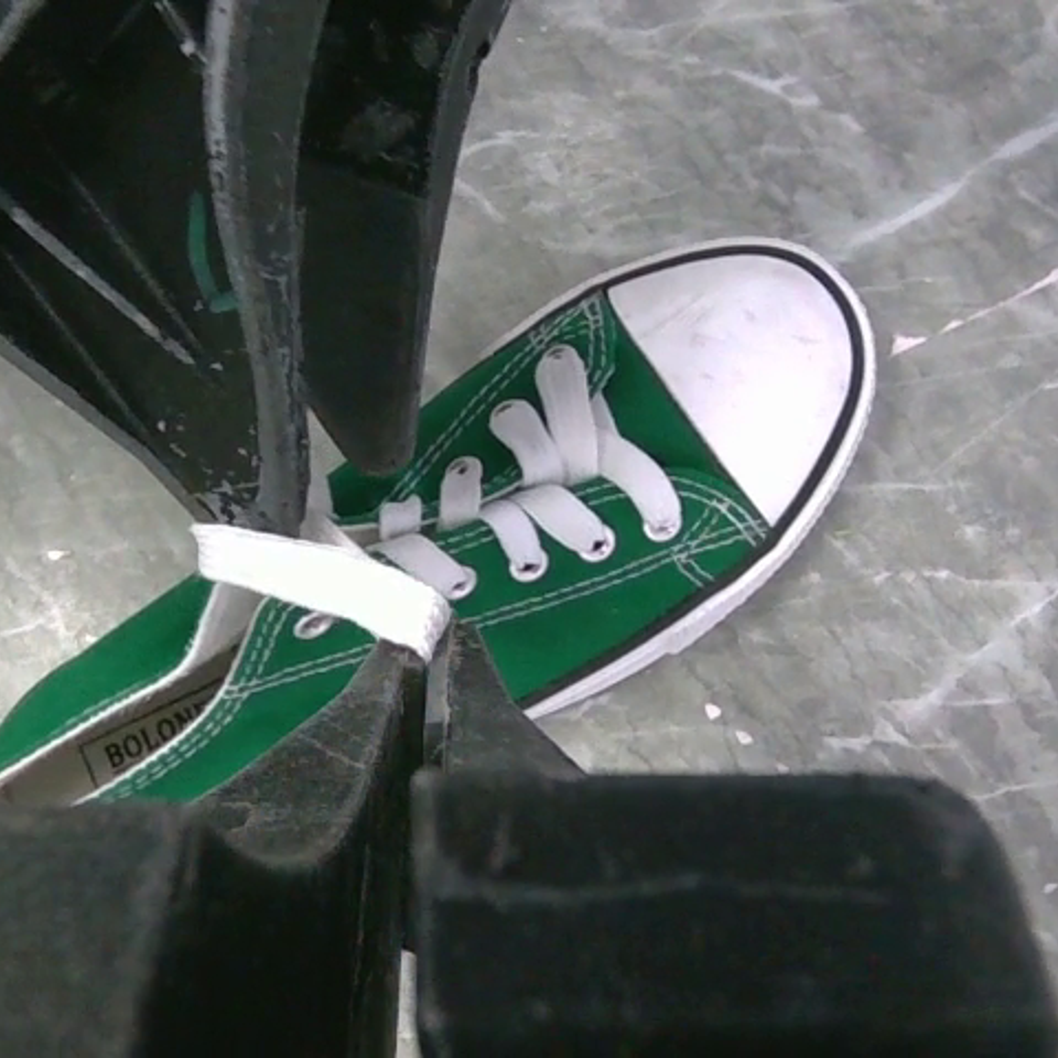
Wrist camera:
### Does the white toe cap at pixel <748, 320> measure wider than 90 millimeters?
Nope.

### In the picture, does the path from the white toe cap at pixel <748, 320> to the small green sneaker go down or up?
down

